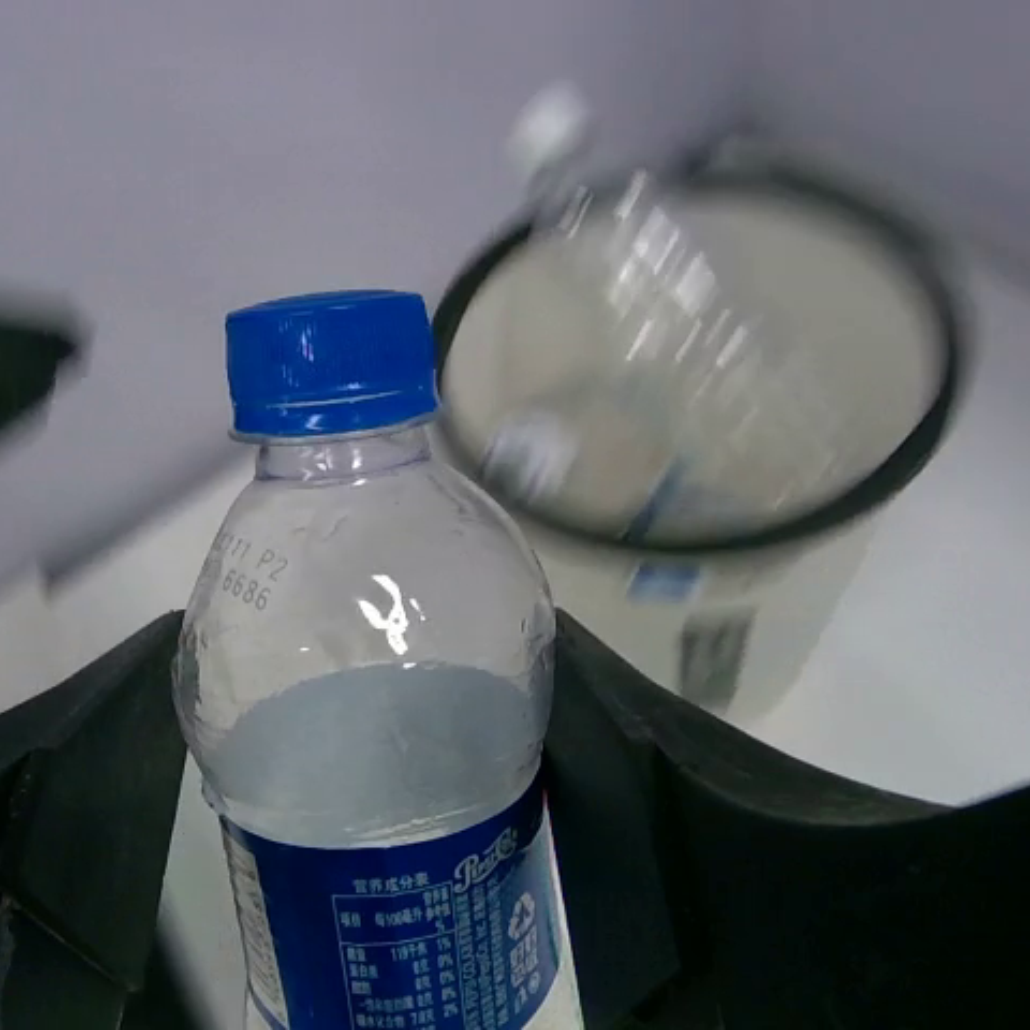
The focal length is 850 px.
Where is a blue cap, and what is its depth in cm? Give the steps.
Position in the image: (320, 363)
Edge pixels: (228, 373), (435, 353)
Size in the image = √((435 - 228)² + (373 - 353)²) = 208 px
Physical size ≈ 2.9 cm
Distance = focal length × physical size / size in the image = 850 × 2.9 / 208 = 11.9 cm
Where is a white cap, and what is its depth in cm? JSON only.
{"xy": [550, 127], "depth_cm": 34.4}
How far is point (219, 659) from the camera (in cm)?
11.6
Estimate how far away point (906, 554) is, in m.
0.50
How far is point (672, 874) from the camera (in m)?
0.07
